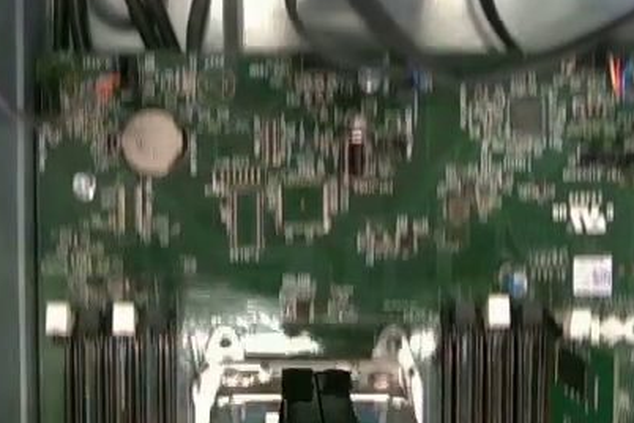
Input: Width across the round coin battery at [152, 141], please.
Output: Approximately 0.8 inches
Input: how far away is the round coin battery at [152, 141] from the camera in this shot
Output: Approximately 7.9 inches
